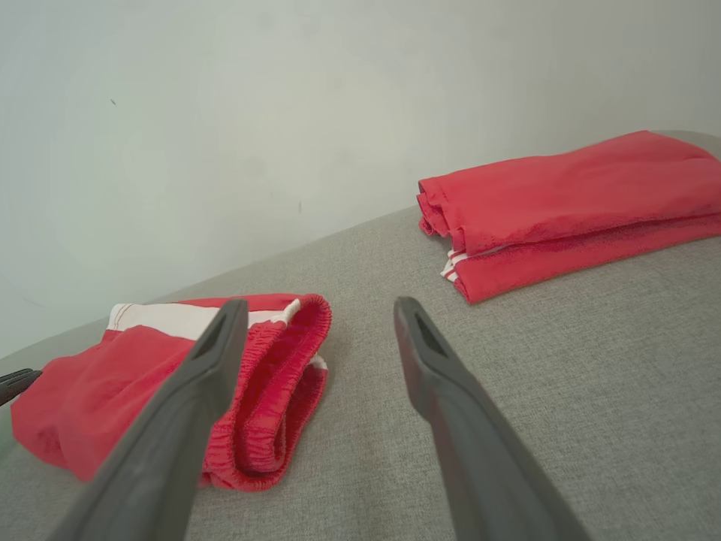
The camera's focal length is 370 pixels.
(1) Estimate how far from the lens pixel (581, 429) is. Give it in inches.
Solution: About 6.6 inches.
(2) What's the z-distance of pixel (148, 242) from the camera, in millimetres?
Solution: About 589 millimetres.
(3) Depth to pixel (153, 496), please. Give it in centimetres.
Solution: About 5.5 centimetres.
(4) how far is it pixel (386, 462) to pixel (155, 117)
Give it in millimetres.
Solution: About 532 millimetres.
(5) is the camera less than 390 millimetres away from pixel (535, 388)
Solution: Yes.
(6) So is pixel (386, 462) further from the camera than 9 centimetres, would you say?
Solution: Yes.
